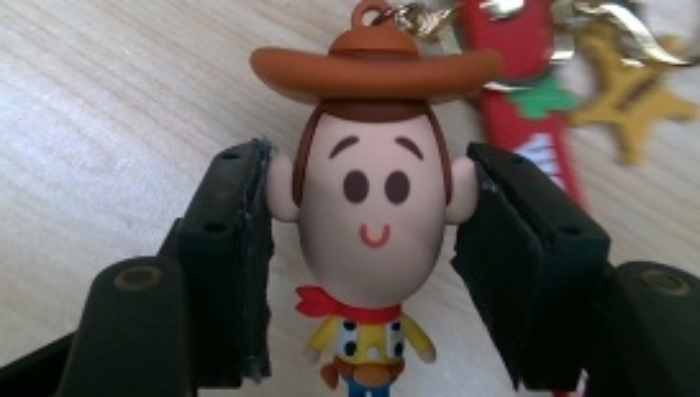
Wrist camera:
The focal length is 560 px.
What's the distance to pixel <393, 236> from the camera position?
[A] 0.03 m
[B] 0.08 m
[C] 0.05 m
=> B
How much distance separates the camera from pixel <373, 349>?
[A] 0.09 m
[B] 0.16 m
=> A
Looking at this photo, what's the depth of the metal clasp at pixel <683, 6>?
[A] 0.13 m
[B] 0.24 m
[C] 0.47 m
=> A
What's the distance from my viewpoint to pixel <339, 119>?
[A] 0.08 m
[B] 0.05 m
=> A
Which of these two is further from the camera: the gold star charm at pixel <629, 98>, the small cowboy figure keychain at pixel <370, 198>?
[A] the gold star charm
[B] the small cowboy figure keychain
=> A
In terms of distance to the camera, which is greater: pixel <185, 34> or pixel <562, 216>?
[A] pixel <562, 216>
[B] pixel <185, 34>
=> B
